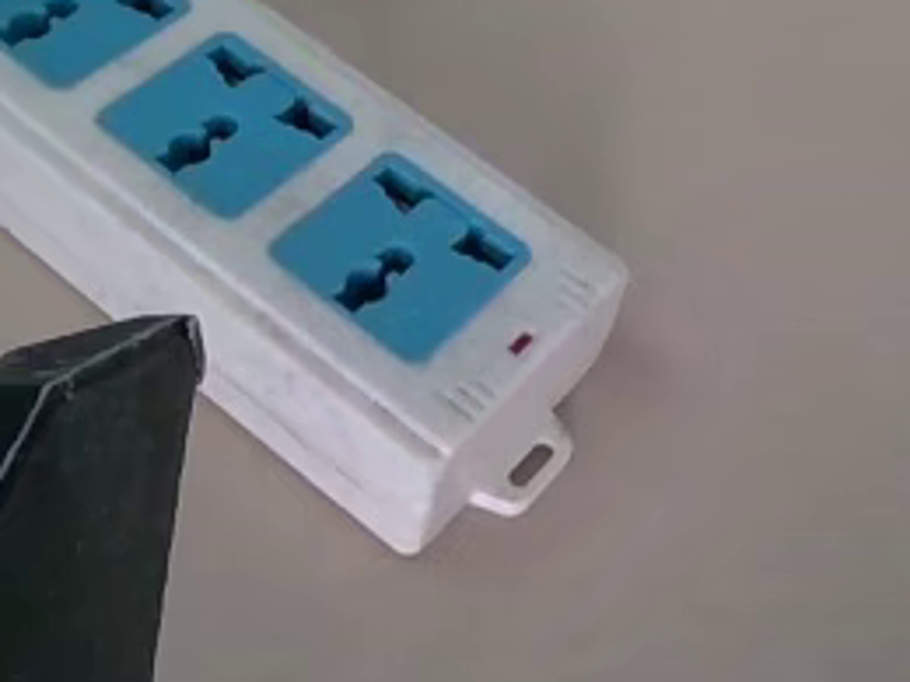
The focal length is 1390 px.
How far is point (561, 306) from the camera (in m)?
0.247
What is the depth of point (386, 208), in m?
0.251
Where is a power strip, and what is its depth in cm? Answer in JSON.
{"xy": [404, 313], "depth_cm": 23.8}
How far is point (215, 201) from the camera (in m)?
0.246
